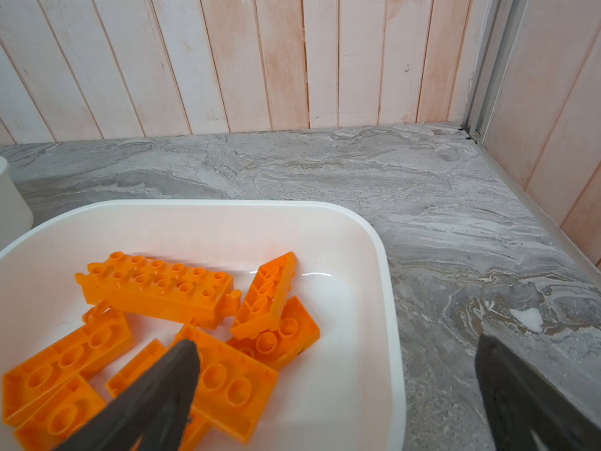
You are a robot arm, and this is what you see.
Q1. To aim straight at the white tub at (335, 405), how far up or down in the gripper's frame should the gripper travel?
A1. It's 93 millimetres down.

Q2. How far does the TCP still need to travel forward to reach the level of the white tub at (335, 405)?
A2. Still 34 millimetres.

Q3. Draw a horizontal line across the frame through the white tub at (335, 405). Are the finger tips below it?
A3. No.

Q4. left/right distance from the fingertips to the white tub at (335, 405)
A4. Roughly 2 millimetres to the right.

